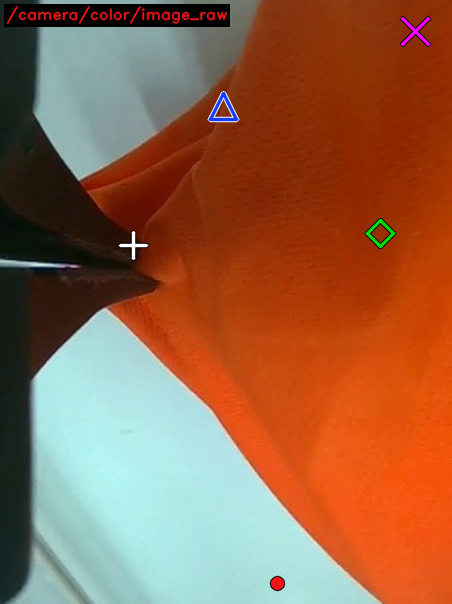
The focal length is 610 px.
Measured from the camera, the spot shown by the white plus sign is 127 mm away.
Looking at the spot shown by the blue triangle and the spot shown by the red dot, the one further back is the spot shown by the red dot.
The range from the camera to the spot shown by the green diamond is 113 mm.
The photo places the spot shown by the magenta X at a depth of 104 mm.
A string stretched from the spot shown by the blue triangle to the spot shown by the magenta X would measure 39 mm.
